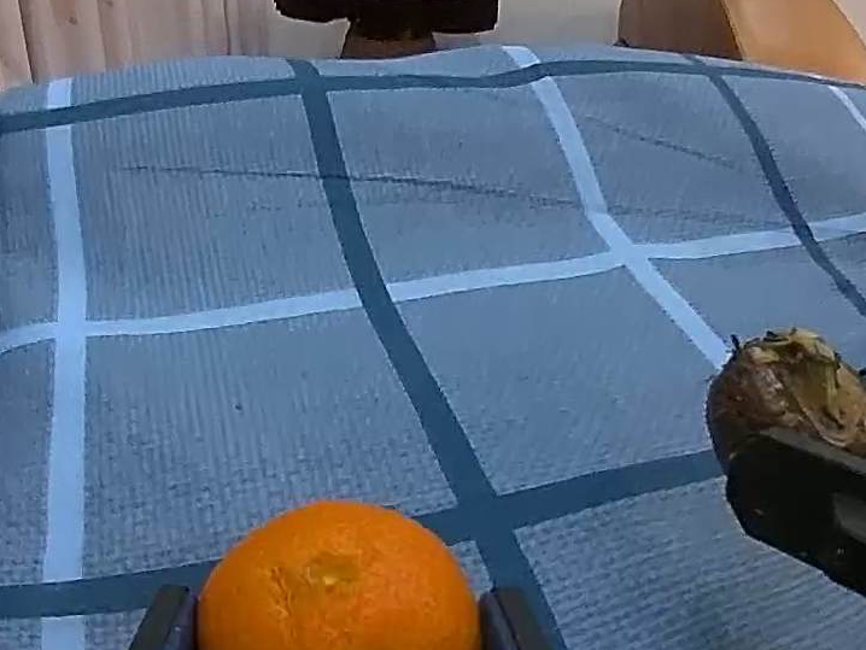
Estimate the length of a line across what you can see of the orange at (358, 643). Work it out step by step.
Physical span ≈ 4.2 cm
Edges: (198, 643), (480, 643)
Span in pixels = 480 - 198 = 282 px
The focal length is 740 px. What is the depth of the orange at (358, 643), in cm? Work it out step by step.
Depth = focal length * physical span / span in pixels = 740 * 4.2 / 282 = 11.0 cm
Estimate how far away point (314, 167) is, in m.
0.28
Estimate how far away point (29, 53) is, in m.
1.29
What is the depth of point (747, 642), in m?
0.15
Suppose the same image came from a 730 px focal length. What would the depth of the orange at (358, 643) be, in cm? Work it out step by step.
Depth = focal length * physical span / span in pixels = 730 * 4.2 / 282 = 10.9 cm
